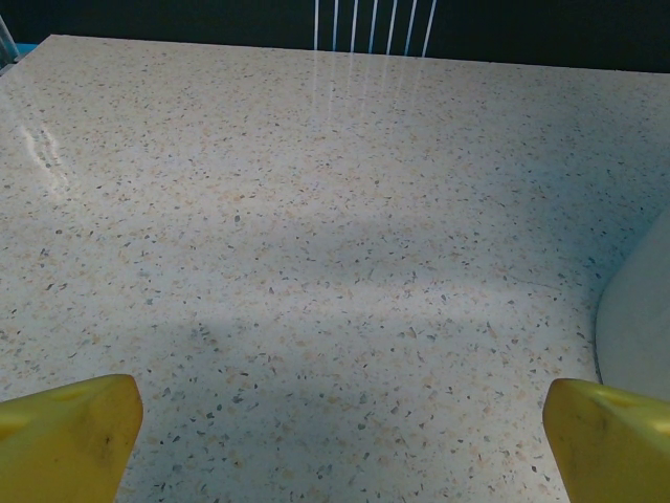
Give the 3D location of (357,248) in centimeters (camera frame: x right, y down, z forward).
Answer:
(1.3, -0.1, 23.2)

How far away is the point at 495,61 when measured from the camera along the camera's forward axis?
1.381 feet

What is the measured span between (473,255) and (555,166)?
12.3 centimetres

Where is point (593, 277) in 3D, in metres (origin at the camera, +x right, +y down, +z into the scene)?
(0.146, 0.015, 0.229)

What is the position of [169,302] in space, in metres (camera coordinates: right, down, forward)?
(-0.082, 0.025, 0.201)

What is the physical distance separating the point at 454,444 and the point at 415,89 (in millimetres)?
300

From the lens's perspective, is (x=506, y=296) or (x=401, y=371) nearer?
(x=401, y=371)

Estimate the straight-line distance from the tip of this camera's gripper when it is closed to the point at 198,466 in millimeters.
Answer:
93

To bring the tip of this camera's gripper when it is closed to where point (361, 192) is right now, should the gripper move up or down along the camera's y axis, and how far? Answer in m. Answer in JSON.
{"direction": "up", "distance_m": 0.072}

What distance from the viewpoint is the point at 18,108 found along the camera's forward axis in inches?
12.18

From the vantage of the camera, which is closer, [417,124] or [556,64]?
[417,124]

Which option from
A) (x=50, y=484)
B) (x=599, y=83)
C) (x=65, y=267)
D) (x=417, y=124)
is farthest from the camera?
(x=599, y=83)

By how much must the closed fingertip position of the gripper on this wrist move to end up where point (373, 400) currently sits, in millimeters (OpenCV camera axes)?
(15, 30, 81)

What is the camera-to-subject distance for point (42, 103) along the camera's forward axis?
316mm

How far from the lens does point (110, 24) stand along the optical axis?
0.395 m

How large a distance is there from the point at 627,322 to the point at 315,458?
14.6 cm

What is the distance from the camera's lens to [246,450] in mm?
158

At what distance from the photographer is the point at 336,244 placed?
0.766 feet

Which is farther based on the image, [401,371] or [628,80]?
[628,80]

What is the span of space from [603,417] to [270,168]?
0.239 m

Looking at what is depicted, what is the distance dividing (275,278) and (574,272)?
16.7 cm

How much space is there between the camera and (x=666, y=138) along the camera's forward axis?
1.097 feet

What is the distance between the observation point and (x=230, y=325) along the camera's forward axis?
195 millimetres

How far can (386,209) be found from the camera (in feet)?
0.839

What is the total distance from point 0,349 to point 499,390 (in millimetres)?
223

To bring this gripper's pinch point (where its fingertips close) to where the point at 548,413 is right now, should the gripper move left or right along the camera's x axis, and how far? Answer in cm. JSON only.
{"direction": "right", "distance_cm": 4.7}

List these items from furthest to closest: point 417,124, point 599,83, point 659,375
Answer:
point 599,83, point 417,124, point 659,375
